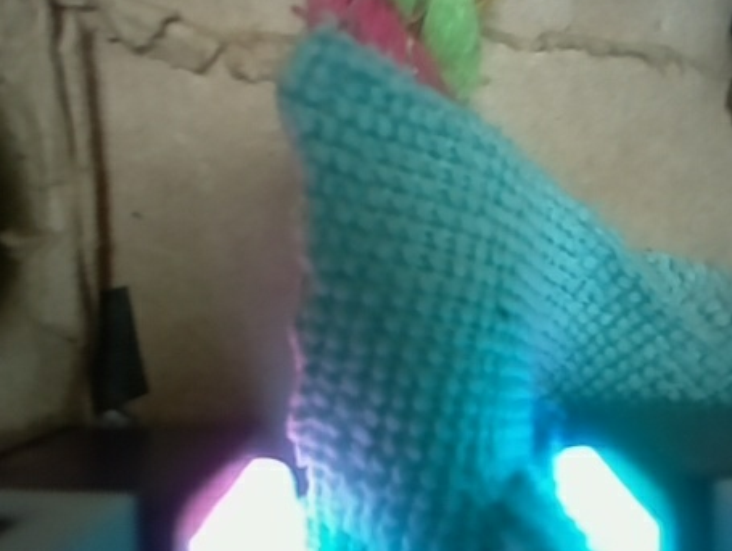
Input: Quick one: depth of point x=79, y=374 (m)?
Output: about 0.064 meters
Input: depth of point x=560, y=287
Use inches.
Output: about 2.4 inches
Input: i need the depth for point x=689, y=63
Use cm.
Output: about 6.2 centimeters
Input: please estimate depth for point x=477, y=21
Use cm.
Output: about 5.9 centimeters
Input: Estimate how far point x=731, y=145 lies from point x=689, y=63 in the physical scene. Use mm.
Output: about 12 millimeters
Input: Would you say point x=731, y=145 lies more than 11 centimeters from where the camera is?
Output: nope
